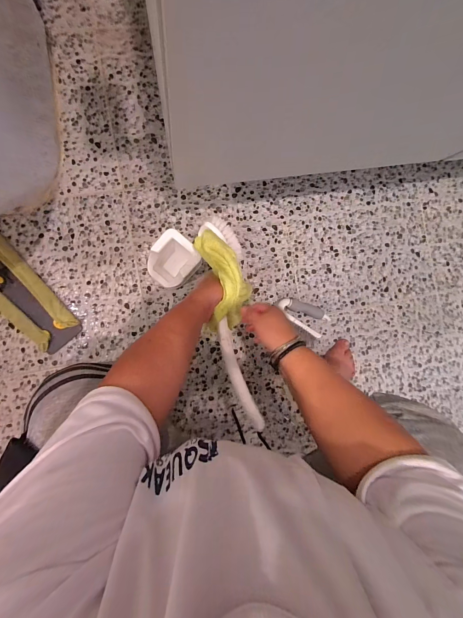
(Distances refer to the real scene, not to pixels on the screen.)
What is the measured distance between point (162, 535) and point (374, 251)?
766mm

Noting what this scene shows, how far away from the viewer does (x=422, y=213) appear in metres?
0.76

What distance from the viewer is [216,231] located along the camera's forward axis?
1.626 ft

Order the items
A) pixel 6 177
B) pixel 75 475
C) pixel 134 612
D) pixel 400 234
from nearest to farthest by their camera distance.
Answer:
1. pixel 134 612
2. pixel 75 475
3. pixel 6 177
4. pixel 400 234

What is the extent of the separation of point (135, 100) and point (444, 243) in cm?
90.9

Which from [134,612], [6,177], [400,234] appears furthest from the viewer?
[400,234]

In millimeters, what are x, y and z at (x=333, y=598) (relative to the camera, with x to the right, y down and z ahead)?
(56, 158, 174)

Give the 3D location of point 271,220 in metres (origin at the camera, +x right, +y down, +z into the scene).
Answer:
(0.105, -0.243, 0.698)

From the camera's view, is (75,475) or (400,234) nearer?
(75,475)

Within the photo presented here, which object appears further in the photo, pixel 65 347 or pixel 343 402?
pixel 65 347

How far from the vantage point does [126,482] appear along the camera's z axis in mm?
224

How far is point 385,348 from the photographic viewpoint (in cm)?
77.2

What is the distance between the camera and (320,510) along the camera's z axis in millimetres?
221

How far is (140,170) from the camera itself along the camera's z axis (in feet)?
2.07

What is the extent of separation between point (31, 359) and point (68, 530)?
0.60 m

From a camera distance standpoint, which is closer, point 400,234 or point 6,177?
point 6,177

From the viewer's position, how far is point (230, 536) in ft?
0.64

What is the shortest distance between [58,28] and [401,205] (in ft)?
3.20

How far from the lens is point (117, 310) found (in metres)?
0.66

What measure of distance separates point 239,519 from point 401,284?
75.3 centimetres

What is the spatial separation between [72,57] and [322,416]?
909 millimetres

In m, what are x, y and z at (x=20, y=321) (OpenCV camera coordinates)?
(-0.487, 0.020, 0.619)

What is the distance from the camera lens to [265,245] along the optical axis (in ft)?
2.30
